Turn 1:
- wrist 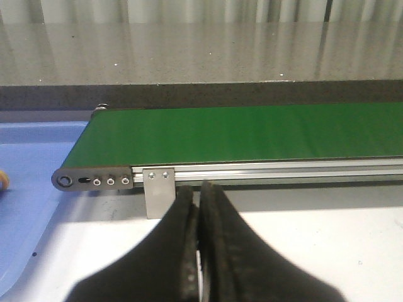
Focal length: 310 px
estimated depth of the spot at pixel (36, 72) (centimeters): 54
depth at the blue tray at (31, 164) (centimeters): 45
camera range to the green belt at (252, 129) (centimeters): 40
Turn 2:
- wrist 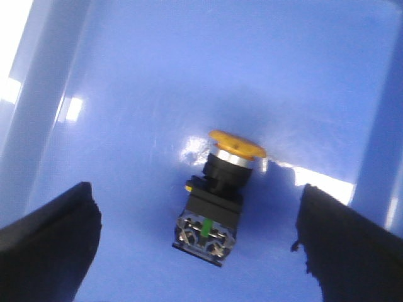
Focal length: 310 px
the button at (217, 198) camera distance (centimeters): 18
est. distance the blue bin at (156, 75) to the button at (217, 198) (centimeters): 10
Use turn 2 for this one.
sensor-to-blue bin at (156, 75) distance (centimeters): 22
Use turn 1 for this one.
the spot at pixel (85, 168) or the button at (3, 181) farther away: button at (3, 181)
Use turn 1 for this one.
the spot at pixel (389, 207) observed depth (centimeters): 37
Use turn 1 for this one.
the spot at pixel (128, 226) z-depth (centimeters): 35
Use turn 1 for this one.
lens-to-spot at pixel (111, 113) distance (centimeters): 45
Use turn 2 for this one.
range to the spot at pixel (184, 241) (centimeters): 19
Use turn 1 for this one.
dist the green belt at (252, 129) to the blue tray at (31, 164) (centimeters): 32
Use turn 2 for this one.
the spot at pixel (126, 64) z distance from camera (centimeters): 22
